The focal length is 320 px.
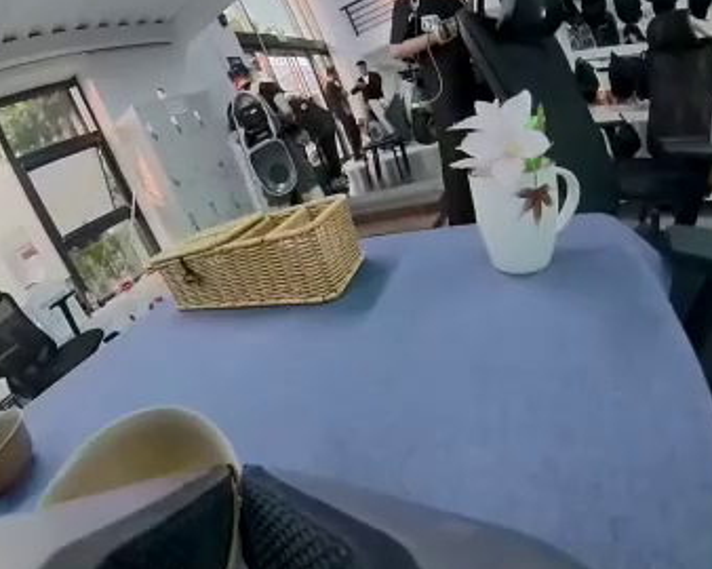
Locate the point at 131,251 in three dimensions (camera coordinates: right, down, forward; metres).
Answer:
(-2.247, -0.393, 2.684)

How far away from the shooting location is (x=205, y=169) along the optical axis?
279.0 centimetres

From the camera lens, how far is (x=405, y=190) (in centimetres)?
320.7

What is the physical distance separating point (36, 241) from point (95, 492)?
312.6cm

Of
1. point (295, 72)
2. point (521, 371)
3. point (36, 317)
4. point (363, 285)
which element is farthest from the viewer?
point (295, 72)

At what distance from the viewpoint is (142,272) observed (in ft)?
9.016

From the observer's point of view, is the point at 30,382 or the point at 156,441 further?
the point at 30,382

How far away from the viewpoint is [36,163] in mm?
1816

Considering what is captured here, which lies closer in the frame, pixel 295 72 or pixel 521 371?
pixel 521 371

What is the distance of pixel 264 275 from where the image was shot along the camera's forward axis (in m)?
0.383

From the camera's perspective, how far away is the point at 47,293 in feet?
4.927

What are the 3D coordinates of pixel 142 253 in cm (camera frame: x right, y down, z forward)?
(-218.4, -37.3, 278.5)

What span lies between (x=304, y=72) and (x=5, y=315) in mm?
5469

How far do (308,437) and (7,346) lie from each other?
87.01 inches

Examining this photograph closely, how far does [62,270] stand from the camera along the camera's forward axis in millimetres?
2000

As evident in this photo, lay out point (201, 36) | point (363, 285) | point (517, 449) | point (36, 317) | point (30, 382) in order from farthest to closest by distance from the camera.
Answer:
1. point (201, 36)
2. point (36, 317)
3. point (30, 382)
4. point (363, 285)
5. point (517, 449)

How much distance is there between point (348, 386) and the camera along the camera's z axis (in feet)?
0.794

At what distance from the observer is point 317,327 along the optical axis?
0.328 metres

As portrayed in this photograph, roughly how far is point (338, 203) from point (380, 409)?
261 millimetres

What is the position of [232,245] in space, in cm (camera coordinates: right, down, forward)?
(-15.1, -5.2, 37.7)

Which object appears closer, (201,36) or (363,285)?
(363,285)

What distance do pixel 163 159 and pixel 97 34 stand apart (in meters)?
1.590

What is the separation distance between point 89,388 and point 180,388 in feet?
0.594
